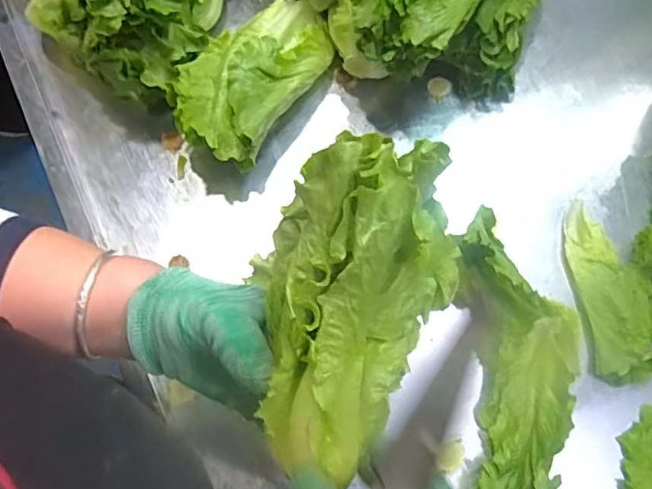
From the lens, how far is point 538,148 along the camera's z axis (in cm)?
56.9

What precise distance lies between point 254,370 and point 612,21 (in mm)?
529

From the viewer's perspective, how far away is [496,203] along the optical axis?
59.7cm

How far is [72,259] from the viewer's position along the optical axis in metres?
0.326

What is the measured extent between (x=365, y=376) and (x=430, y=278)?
0.061 m

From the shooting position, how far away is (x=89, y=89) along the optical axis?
0.542 metres

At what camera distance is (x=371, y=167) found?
23.4 centimetres

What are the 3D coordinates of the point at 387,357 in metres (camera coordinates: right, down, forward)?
(0.030, 0.055, 0.273)

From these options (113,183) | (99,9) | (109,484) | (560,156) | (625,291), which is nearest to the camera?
(109,484)

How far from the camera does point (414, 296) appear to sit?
28.2cm

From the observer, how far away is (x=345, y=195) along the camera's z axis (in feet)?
0.786

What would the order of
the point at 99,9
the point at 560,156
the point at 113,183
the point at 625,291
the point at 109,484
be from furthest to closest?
the point at 560,156 > the point at 113,183 > the point at 625,291 > the point at 99,9 > the point at 109,484

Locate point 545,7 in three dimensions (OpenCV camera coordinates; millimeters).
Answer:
(220, -237, 568)

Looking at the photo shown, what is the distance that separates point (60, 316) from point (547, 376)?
1.150ft

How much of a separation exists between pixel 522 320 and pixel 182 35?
36.6cm

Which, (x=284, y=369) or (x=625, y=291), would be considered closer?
(x=284, y=369)

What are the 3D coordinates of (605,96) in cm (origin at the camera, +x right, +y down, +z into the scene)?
(27.3, -14.5, 55.0)

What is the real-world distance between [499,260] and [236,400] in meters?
0.231

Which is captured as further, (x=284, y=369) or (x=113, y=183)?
(x=113, y=183)

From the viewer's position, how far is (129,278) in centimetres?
32.7

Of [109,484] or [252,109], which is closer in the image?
[109,484]

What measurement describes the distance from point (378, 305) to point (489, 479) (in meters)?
0.222

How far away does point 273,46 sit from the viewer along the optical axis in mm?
484
